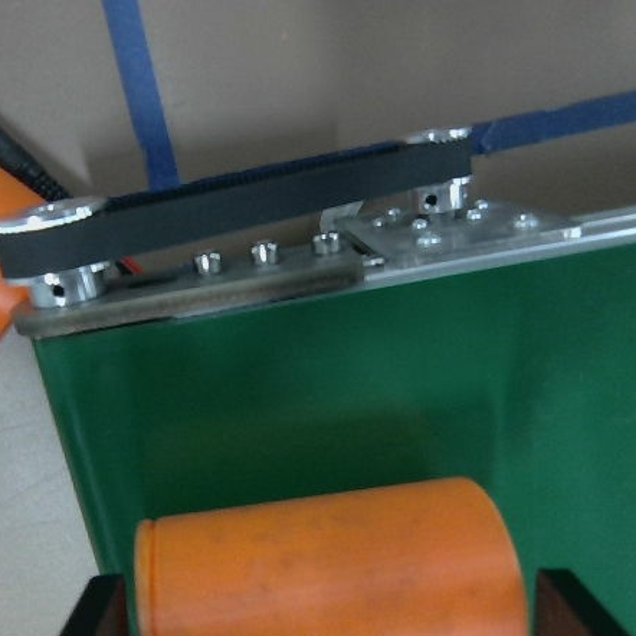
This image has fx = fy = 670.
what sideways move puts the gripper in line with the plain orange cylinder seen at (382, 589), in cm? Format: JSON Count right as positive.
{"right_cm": 1.1}

